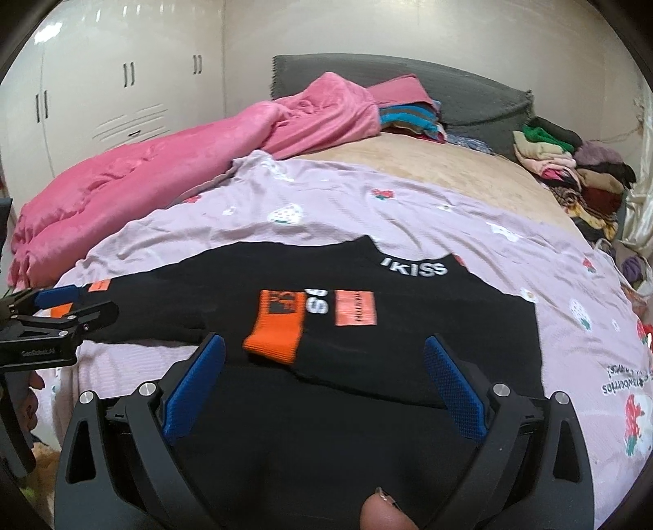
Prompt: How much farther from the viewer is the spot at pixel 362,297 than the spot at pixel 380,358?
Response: About 6.2 cm.

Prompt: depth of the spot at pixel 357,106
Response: About 113.1 cm.

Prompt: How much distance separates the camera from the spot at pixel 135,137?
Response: About 143.6 cm.

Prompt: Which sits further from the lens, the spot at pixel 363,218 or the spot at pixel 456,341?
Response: The spot at pixel 363,218.

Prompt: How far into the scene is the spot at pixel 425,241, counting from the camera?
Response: About 39.5 cm.

